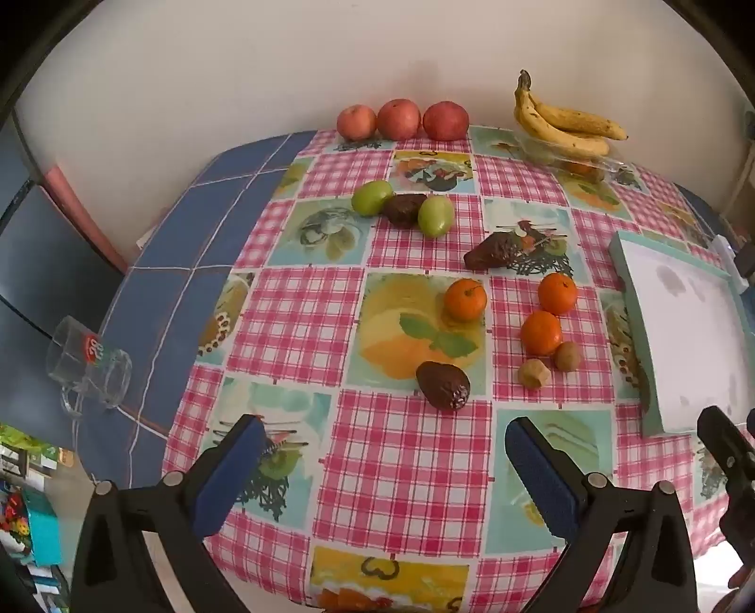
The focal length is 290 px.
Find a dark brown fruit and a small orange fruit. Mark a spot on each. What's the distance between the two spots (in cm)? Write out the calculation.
Dark brown fruit: pixel (444, 384), depth ≈ 19.8 cm
Small orange fruit: pixel (465, 301), depth ≈ 22.9 cm
Difference across the image ≈ 6.6 cm
Depth difference = 22.9 - 19.8 = 3.1 cm
Total distance = √(difference across the image² + depth difference²) = √(6.6² + 3.1²) = 7.3 cm
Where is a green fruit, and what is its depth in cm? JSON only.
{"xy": [368, 201], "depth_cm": 30.0}
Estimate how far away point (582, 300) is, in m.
0.243
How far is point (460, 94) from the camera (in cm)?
38.3
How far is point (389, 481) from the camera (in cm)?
19.2
